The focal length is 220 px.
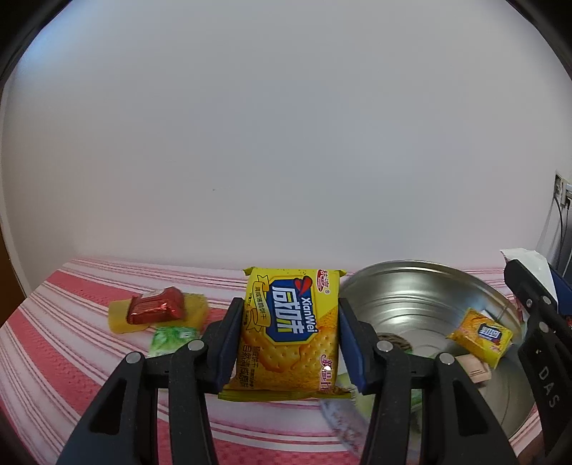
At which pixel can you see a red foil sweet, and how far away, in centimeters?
[156, 306], 20.7 centimeters

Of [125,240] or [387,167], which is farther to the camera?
[125,240]

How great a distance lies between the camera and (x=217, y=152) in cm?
30.0

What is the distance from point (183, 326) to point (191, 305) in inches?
1.31

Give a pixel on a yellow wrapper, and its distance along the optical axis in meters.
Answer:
(195, 308), 0.235 meters

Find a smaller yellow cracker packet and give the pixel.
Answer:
(481,336)

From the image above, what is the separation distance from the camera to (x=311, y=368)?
0.291 feet

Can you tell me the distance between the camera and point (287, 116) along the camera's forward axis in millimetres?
272

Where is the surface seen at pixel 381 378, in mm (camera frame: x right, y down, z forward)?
(34, 48, 60)

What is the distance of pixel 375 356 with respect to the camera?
69 millimetres

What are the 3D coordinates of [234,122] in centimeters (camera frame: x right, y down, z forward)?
(-6.9, -16.9, 27.9)

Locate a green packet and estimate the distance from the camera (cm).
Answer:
(172, 340), 18.7 cm

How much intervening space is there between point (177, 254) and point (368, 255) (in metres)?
0.351

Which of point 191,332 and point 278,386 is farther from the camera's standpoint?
point 191,332

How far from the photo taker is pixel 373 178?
0.305 metres

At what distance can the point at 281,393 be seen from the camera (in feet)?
0.277

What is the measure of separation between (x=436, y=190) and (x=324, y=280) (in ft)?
1.064

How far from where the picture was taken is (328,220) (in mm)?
339

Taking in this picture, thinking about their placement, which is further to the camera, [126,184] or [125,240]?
[125,240]

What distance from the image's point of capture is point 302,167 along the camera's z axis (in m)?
0.305

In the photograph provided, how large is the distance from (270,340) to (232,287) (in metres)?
0.249

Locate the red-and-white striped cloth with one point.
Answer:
[54, 358]

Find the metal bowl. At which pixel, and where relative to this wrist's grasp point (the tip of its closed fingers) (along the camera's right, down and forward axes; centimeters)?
[422,300], offset (19.1, 4.8, 12.1)
